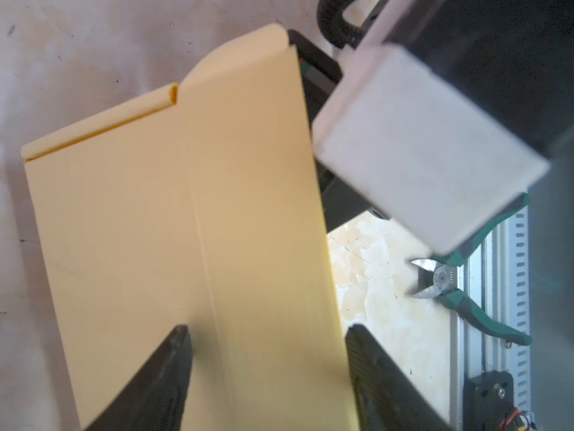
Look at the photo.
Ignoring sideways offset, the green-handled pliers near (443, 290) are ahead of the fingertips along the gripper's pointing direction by 5.0 in.
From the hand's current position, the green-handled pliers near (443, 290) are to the right.
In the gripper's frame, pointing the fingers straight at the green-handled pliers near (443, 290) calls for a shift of 6.5 in to the right and 4.4 in down.
